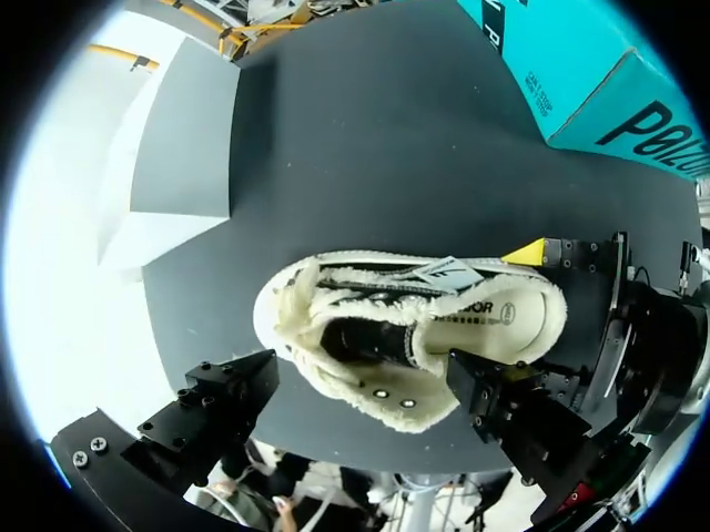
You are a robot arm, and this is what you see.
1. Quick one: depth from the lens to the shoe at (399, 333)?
0.124 metres
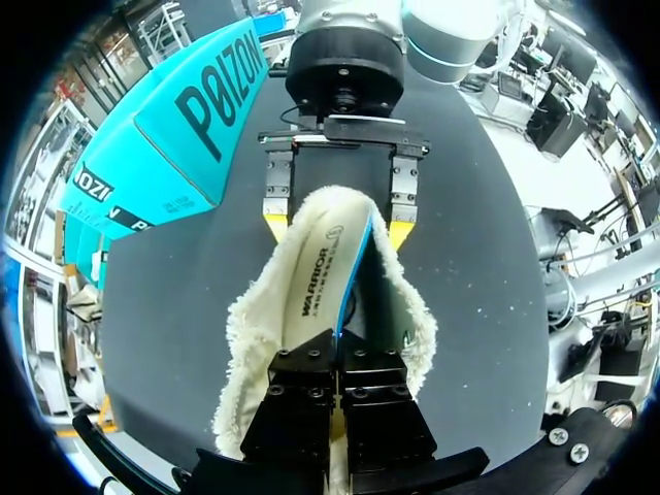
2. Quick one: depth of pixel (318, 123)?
0.147 metres
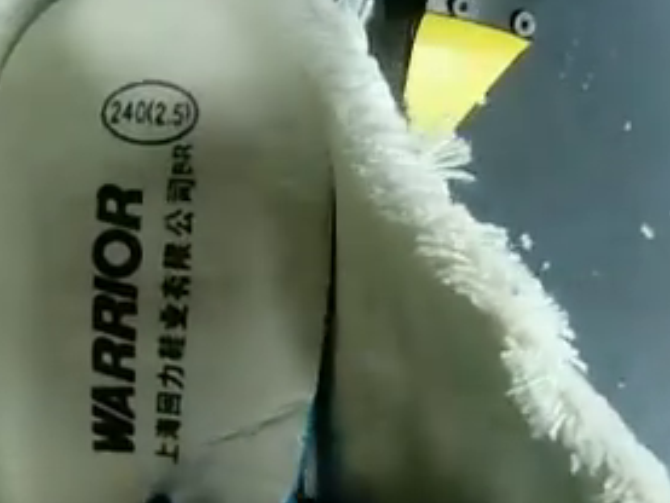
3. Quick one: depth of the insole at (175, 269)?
0.086 metres
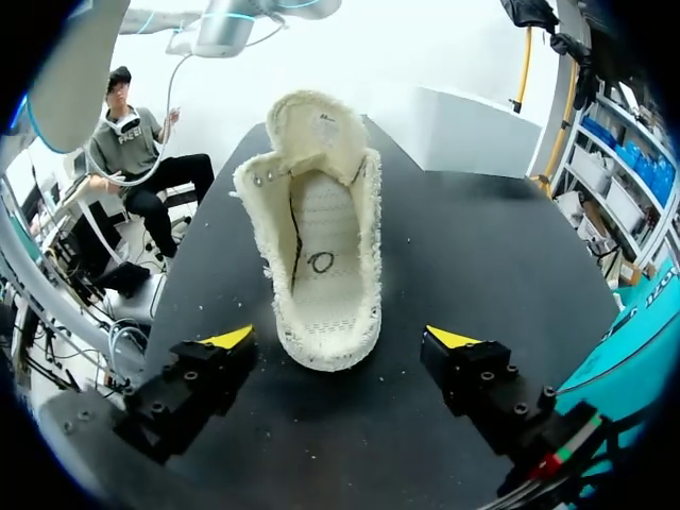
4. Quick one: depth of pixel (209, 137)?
1.268 metres
